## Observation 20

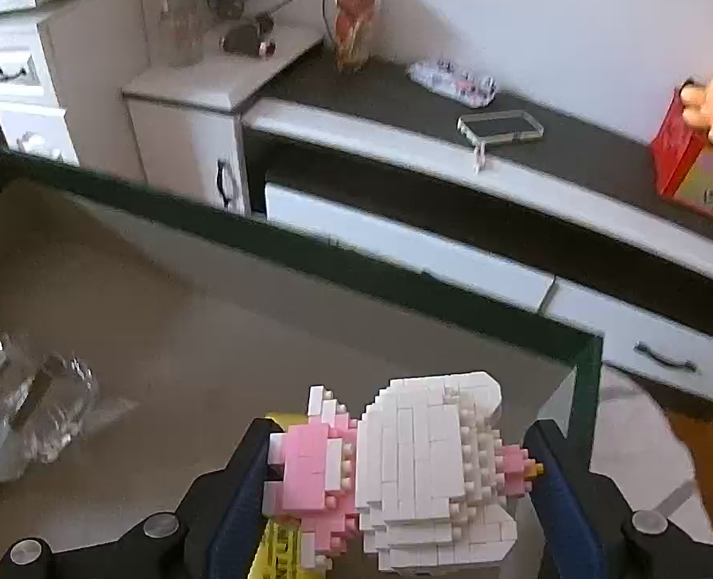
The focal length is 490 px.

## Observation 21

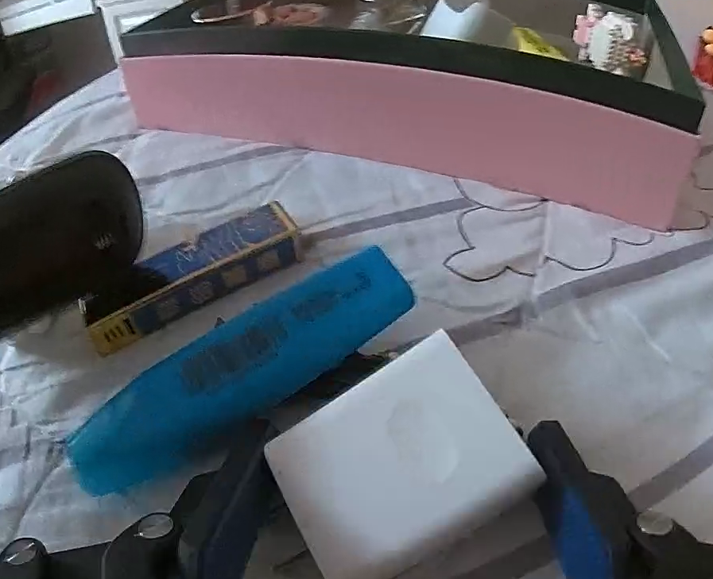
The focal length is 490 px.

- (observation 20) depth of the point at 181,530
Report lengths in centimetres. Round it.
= 7
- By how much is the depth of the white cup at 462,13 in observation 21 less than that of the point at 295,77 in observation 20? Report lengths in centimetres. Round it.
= 76
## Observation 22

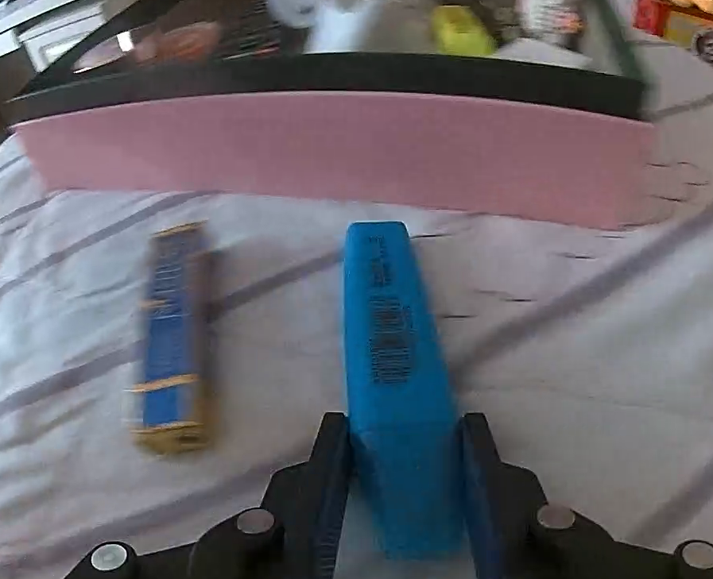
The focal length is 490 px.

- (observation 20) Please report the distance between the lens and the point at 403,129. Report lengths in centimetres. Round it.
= 85
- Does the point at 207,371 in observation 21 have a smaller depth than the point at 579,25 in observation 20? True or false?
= True.
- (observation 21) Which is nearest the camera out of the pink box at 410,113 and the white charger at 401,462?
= white charger
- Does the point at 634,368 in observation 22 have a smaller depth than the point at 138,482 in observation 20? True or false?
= True.
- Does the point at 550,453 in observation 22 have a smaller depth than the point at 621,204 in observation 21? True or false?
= True.
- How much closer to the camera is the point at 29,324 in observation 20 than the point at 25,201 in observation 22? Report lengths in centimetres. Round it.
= 4
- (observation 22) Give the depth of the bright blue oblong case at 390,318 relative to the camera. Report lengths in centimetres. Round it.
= 13
